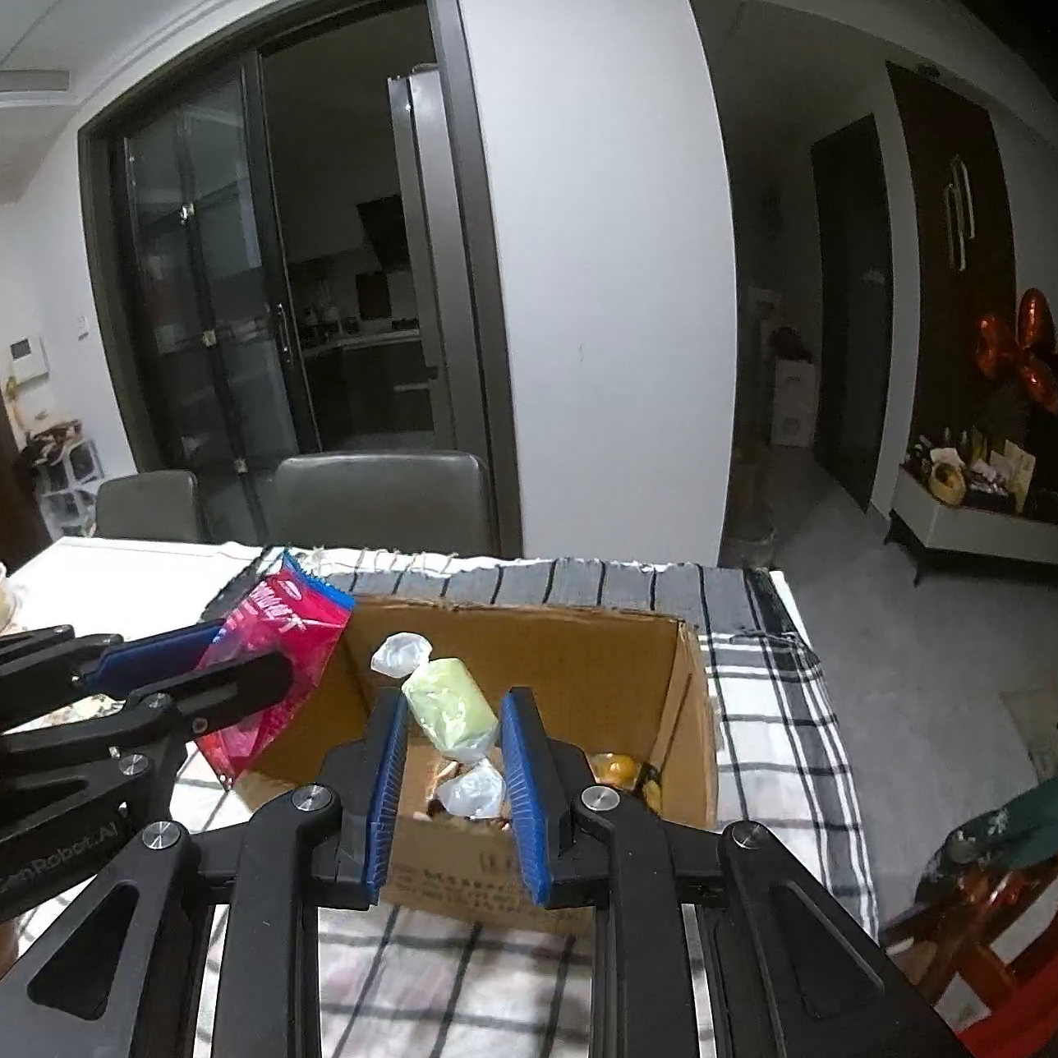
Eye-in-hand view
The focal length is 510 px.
Query: The pale green candy seen at 443,695, length end to end?
A) 5 cm
B) 3 cm
Result: B
Query: The pink wrapper seen at 292,614 is how far from the cardboard box seen at 617,680?
A) 23 cm
B) 5 cm
C) 10 cm
Result: A
